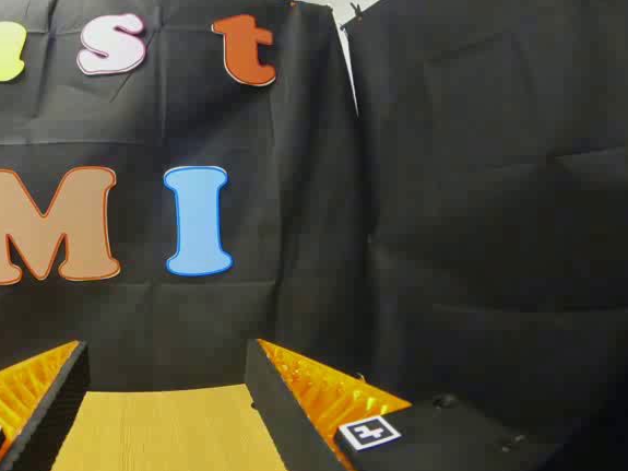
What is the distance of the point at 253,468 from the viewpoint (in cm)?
50.0

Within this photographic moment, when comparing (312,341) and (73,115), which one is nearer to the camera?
(73,115)

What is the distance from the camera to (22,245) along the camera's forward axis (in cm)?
59.8

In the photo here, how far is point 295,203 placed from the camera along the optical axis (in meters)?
0.954

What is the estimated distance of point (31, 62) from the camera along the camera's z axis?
2.107ft

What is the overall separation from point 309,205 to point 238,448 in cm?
68.6

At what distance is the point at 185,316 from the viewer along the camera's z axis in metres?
0.793

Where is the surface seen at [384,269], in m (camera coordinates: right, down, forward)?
(0.209, 0.106, 1.022)

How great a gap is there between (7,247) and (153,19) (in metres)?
0.869

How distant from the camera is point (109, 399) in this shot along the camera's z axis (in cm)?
67.3

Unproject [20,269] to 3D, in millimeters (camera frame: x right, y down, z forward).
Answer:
(-632, 99, 599)

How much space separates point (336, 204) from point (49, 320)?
2.673ft

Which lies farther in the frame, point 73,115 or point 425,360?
point 425,360

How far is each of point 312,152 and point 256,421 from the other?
781 millimetres

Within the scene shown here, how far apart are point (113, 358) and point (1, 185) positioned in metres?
0.546

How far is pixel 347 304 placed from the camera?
1.019 metres

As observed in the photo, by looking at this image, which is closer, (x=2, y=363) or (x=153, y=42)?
(x=2, y=363)

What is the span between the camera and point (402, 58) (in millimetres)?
942

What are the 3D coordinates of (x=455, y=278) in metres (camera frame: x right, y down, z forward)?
(0.368, 0.117, 0.850)

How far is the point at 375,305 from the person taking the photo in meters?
1.035

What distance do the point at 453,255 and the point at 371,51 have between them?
28.22 inches
